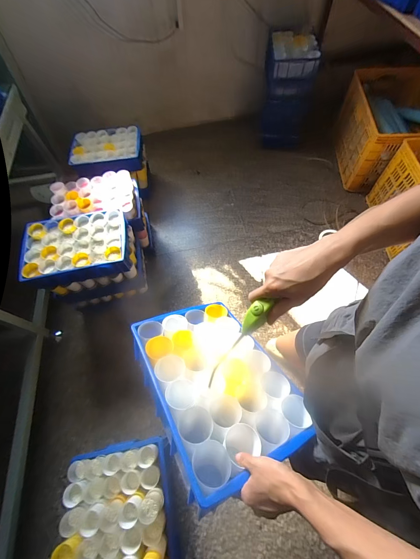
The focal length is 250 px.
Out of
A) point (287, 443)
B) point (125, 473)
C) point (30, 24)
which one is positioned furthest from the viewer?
point (30, 24)

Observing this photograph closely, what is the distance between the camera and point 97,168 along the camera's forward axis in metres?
1.353

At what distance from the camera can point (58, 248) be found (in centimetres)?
95.9

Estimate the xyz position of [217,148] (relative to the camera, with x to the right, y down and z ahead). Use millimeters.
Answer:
(49, -869, 1649)

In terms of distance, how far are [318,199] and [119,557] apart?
1813 millimetres

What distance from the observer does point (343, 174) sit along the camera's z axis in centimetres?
160.3

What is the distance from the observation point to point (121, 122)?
1.822m

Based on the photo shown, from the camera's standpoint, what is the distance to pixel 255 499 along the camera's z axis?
1.158ft

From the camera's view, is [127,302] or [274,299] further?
[127,302]

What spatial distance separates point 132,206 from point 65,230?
298 millimetres

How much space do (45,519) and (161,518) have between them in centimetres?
50.8

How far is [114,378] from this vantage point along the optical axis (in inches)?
46.72

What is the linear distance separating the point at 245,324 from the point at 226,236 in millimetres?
1169

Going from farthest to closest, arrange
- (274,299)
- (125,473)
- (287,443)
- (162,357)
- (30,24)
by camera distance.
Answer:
(30,24) → (125,473) → (162,357) → (287,443) → (274,299)

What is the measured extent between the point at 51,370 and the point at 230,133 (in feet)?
5.627

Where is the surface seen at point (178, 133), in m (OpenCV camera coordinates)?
(-0.203, -0.950, 1.614)

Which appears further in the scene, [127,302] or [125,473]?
[127,302]

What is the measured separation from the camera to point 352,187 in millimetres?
1518

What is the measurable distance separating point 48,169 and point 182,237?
33.57 inches

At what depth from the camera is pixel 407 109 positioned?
1466mm

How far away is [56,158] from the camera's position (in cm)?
144.7

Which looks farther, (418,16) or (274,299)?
(418,16)

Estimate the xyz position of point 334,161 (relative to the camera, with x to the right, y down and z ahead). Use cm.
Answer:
(80.9, -76.9, 162.5)
